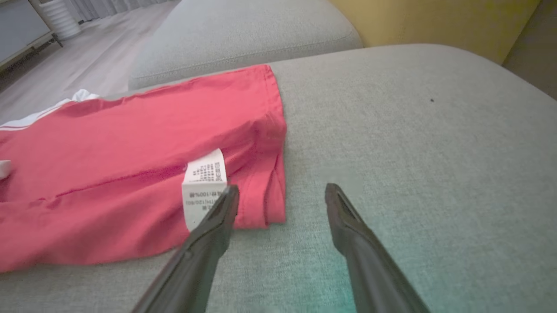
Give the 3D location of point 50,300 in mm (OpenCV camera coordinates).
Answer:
(-146, 81, 128)

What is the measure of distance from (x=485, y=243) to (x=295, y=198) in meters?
0.118

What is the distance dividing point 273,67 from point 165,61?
0.994ft

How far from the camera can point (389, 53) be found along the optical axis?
0.983 feet

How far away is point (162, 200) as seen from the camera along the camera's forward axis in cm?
13.6

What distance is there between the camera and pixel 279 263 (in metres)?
0.128

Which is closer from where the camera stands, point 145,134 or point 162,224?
point 162,224

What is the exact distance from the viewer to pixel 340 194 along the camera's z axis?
0.097m

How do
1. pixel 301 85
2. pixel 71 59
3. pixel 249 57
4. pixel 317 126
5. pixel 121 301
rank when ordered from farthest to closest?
pixel 71 59 → pixel 249 57 → pixel 301 85 → pixel 317 126 → pixel 121 301

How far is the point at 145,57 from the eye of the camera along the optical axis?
1.581 feet

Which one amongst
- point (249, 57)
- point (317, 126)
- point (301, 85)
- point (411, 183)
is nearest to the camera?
point (411, 183)

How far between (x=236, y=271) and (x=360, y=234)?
83 millimetres

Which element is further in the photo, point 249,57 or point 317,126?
point 249,57

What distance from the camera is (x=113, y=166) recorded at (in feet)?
0.601

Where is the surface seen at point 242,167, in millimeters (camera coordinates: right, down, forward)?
(-26, -5, 155)

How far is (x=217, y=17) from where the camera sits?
525 millimetres

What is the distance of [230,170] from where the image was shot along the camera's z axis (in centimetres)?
14.9

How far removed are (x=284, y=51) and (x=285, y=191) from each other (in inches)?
15.49

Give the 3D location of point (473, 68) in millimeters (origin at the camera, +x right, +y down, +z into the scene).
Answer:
(240, -130, 253)

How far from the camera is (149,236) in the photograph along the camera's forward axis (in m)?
0.132

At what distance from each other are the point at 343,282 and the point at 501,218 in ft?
0.363

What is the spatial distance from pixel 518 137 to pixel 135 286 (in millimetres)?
308
